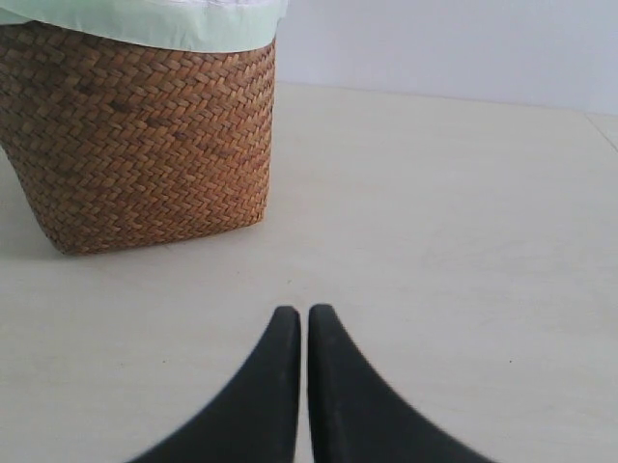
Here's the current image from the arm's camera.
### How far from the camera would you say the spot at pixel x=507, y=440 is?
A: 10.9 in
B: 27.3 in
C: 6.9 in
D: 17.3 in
A

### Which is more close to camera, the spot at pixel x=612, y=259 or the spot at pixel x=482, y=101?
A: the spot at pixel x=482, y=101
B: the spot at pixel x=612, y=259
B

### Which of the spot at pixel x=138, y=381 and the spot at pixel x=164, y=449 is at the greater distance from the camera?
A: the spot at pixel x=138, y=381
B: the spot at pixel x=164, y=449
A

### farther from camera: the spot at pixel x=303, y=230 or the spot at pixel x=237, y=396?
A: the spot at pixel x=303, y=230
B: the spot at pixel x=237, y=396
A

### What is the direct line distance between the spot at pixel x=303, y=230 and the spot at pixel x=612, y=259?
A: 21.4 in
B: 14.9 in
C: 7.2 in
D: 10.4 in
D

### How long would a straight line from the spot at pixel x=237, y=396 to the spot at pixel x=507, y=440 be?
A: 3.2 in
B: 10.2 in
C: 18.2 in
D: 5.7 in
B

